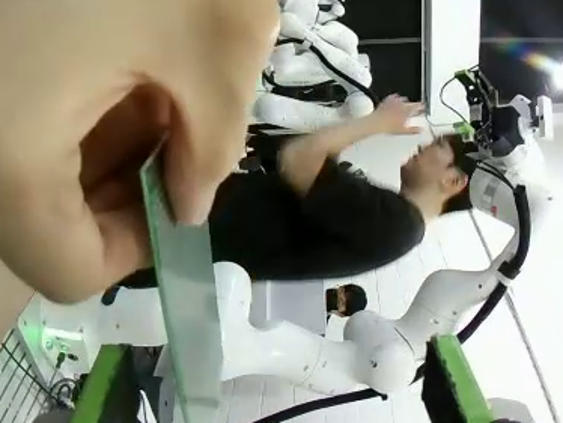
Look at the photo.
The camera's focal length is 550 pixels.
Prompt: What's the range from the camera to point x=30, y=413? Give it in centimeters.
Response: 89

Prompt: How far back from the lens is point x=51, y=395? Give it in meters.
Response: 0.95

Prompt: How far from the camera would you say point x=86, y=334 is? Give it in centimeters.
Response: 95

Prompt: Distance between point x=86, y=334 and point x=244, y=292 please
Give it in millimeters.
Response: 307

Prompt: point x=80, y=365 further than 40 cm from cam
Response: yes

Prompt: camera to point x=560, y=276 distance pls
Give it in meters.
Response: 3.88

